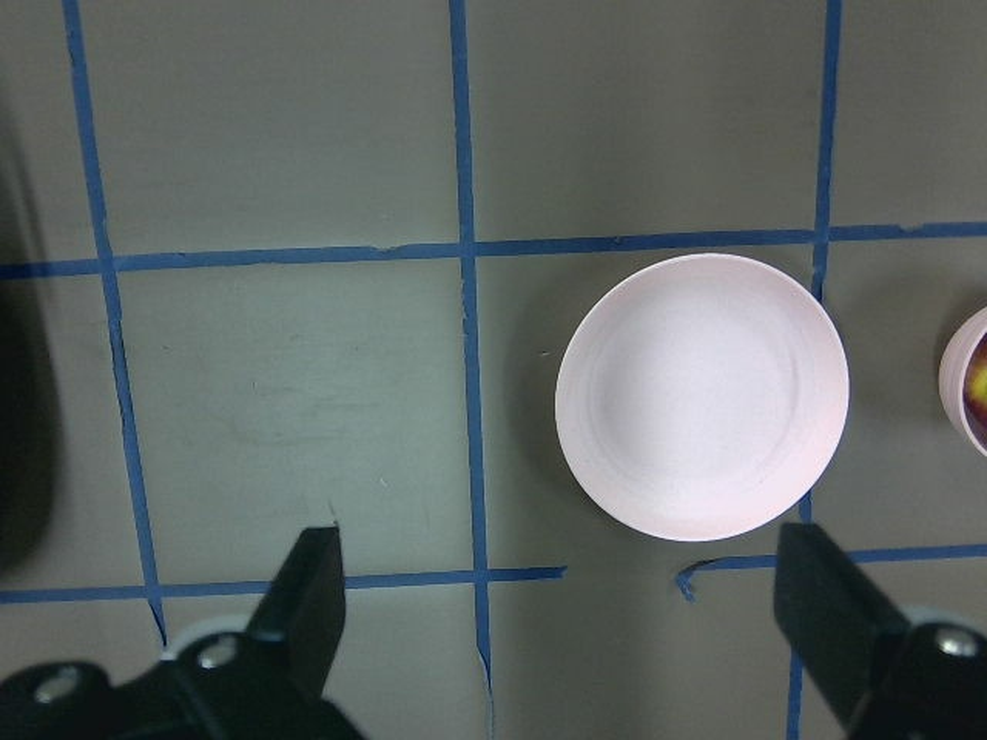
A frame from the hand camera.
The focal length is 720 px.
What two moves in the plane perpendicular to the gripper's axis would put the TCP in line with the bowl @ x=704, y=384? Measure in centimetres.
Move the gripper 11.8 cm right and 4.4 cm down.

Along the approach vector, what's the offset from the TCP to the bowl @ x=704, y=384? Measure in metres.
About 0.343 m along the axis.

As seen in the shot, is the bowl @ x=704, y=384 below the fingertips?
No.

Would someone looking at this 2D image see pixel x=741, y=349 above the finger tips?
Yes.

